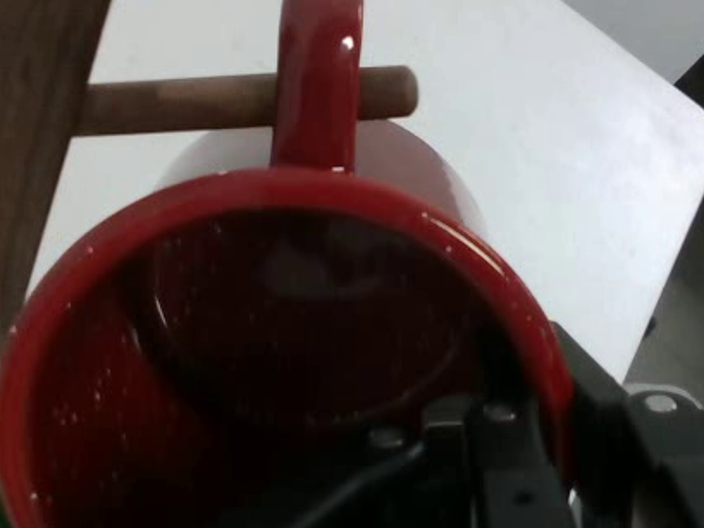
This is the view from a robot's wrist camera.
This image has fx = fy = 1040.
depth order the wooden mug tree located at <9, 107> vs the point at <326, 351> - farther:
the point at <326, 351>
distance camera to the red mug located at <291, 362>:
23.6 cm
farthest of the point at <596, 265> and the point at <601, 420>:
the point at <596, 265>
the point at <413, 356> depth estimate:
23.3 cm
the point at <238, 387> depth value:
23.7 cm
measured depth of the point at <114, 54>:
54.4 cm
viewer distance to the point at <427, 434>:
14.9 cm
